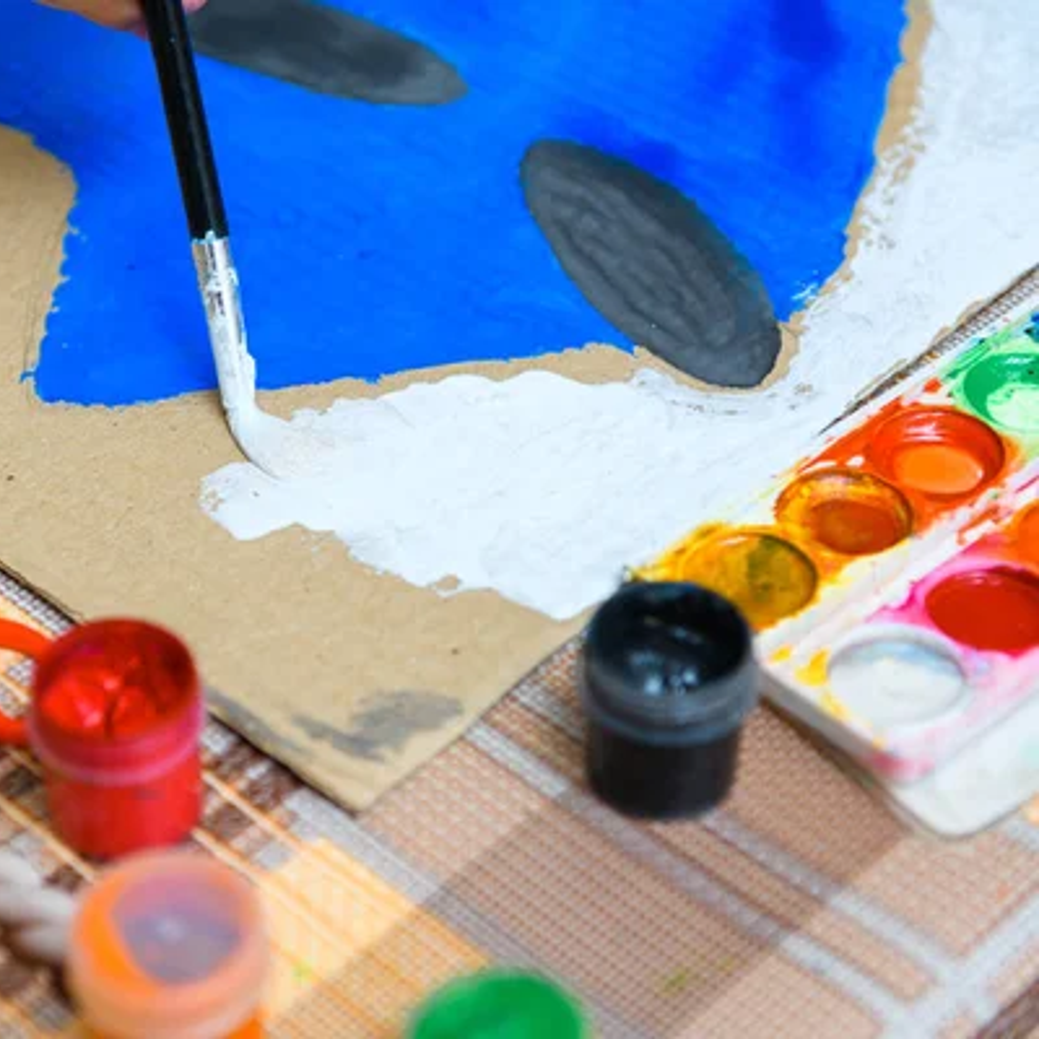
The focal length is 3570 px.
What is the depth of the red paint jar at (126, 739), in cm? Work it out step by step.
Edge pixels: (111, 617), (111, 861)
True size ~ 5.0 cm
Apparent size = 861 - 617 = 244 px
Depth = focal length * true size / apparent size = 3570 * 5.0 / 244 = 73.2 cm
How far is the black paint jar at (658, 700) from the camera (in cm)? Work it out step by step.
Edge pixels: (665, 581), (665, 822)
True size ~ 4.9 cm
Apparent size = 822 - 581 = 241 px
Depth = focal length * true size / apparent size = 3570 * 4.9 / 241 = 72.6 cm
